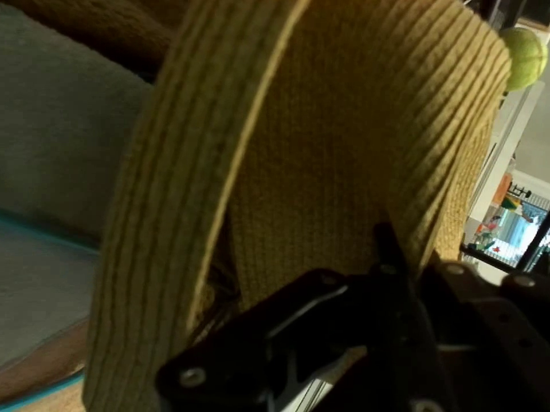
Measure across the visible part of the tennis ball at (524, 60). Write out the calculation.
Actual size ≈ 5.9 cm
Edge pixels: (522, 27), (527, 87)
Apparent size = √((527 - 522)² + (87 - 27)²) = 60 px
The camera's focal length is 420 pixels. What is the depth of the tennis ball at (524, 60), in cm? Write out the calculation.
Depth = focal length · actual size / apparent size = 420 · 5.9 / 60 = 41.3 cm
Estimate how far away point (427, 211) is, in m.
0.127
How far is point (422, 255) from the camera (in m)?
0.132
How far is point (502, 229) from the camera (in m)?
2.313
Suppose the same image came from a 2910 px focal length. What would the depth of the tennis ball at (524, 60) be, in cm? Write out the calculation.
Depth = focal length · actual size / apparent size = 2910 · 5.9 / 60 = 286.1 cm
